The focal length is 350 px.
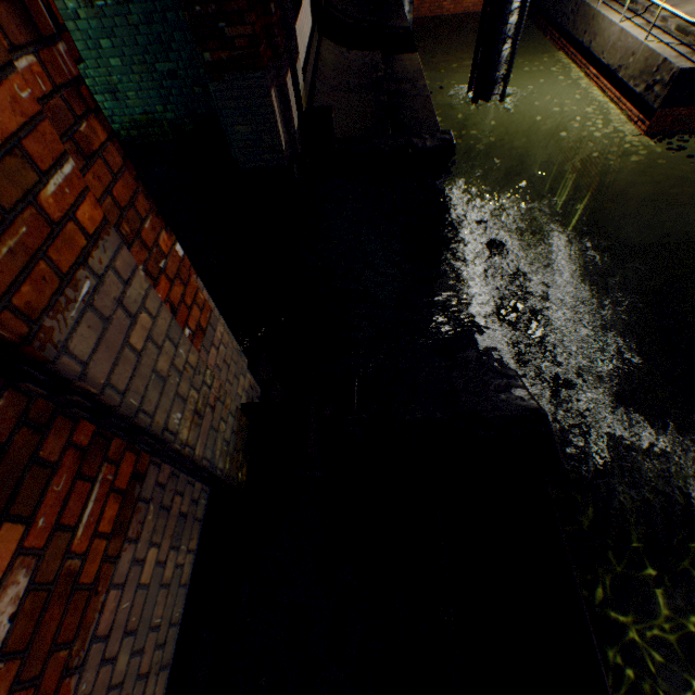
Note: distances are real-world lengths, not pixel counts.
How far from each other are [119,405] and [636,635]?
8.99 m

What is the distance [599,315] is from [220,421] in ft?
35.9

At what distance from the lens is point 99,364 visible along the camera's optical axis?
1025mm

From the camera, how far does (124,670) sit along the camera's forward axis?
4.46ft

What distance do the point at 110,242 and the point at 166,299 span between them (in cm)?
50

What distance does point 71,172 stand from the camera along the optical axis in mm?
928

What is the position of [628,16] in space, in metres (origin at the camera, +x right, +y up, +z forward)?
(6.66, 7.85, 8.25)

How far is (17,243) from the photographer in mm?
780

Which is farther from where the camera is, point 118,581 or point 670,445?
point 670,445

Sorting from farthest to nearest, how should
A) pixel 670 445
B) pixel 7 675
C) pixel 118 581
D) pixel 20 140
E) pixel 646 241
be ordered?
pixel 646 241
pixel 670 445
pixel 118 581
pixel 7 675
pixel 20 140

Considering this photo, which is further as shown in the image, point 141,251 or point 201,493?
point 201,493

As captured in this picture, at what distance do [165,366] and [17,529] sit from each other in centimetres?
62

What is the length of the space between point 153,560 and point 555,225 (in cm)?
1260

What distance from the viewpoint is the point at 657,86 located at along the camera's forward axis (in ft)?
22.9

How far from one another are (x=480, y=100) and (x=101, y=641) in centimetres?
1153

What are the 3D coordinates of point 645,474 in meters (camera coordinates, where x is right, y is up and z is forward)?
(6.47, -2.74, 7.54)

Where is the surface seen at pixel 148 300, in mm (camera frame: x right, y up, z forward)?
(-726, 172, 1267)

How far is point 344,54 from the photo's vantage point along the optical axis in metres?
7.57

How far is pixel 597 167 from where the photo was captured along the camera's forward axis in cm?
896

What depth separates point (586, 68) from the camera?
30.4 feet

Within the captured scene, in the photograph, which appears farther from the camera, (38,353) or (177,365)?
(177,365)

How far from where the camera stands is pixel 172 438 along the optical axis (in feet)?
4.61

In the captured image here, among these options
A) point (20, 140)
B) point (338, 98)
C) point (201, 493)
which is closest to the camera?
point (20, 140)
